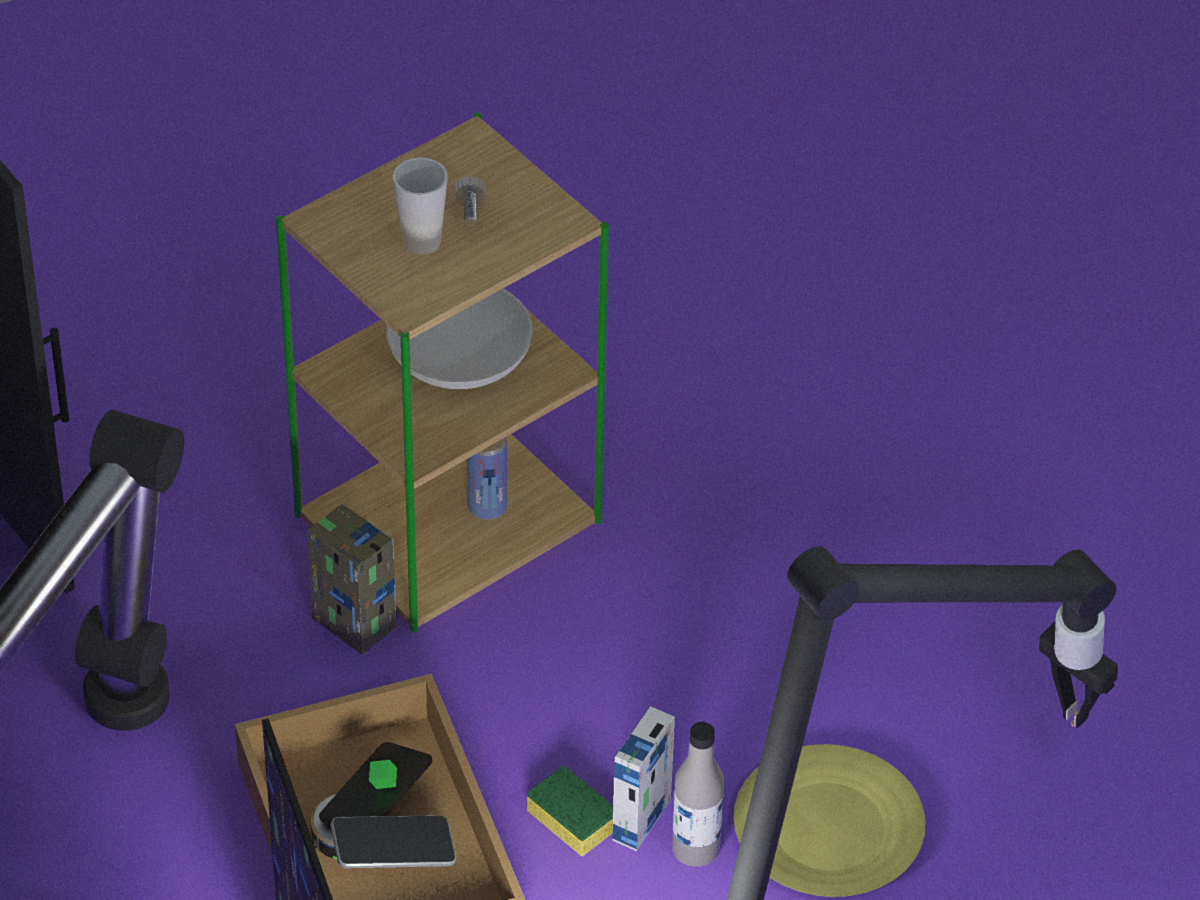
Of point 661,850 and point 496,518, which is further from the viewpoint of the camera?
point 496,518

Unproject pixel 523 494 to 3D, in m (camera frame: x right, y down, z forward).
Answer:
(-0.104, 0.060, 5.176)

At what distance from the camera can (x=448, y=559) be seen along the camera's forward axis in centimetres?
509.4

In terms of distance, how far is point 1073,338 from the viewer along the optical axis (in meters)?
5.414

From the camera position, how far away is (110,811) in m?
4.814

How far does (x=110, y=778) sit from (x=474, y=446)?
2.049ft

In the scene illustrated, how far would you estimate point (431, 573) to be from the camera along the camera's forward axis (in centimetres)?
507.7

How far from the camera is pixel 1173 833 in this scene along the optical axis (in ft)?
15.799

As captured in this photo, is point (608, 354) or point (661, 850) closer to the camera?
point (661, 850)

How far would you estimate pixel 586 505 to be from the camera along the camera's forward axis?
203.32 inches

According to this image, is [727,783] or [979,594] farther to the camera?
[727,783]

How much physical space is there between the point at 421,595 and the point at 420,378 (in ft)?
1.062

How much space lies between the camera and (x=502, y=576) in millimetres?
5090

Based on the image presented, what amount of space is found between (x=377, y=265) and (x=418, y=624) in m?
0.559

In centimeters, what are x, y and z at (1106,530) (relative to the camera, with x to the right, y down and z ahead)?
(68.4, 10.9, 516.5)

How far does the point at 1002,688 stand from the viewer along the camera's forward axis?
4973 millimetres

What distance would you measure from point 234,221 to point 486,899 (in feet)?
4.179

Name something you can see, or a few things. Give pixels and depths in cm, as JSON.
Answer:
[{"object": "box", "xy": [352, 578], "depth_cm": 489.5}, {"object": "phone", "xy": [365, 793], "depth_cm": 477.4}]
